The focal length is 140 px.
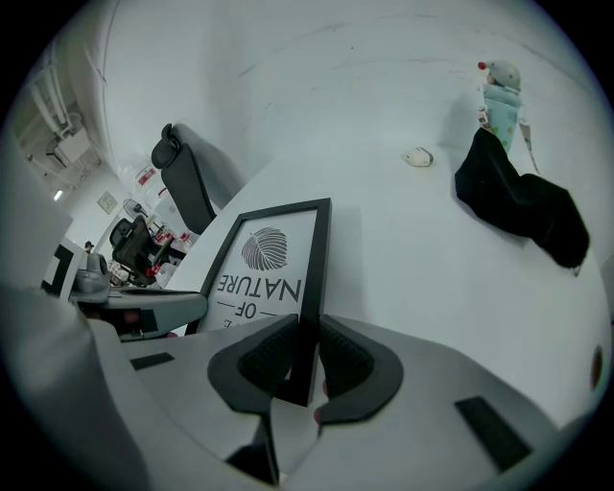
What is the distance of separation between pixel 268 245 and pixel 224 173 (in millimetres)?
750

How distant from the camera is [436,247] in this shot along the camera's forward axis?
0.131 m

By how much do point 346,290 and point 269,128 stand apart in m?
0.539

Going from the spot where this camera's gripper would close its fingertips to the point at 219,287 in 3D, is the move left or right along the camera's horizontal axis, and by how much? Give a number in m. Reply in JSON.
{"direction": "left", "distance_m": 0.094}

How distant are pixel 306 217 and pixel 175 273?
1.110 ft

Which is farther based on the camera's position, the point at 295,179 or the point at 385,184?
the point at 295,179

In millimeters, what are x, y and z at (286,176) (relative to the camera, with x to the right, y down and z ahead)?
(-54, -172, 344)

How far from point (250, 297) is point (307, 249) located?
0.074m

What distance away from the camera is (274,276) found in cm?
13.8

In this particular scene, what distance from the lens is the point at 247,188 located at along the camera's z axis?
0.390 meters

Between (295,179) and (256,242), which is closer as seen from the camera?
(256,242)

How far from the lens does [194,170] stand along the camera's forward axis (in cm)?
52.8

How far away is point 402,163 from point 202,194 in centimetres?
80.9

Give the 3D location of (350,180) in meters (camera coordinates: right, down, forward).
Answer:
(0.079, -0.119, 0.249)

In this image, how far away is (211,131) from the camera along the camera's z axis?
1.521 ft

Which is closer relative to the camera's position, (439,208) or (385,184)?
(439,208)

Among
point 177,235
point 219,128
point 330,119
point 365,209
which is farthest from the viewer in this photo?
point 177,235

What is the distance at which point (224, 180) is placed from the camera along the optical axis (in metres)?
0.719

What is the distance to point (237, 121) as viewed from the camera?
1.322ft

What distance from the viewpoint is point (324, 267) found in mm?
128

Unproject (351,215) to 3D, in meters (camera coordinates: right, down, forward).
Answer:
(0.062, -0.042, 0.199)

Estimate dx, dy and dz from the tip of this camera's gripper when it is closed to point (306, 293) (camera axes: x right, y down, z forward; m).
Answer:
(0.006, -0.011, 0.014)

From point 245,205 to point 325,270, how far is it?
281mm

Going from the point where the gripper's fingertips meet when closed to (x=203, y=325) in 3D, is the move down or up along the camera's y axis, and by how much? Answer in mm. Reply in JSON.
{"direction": "down", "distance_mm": 38}

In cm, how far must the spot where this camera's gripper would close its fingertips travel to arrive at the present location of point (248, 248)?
9.5

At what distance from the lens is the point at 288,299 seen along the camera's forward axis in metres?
0.125

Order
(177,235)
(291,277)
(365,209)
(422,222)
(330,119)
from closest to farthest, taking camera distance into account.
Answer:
(291,277) < (422,222) < (365,209) < (330,119) < (177,235)
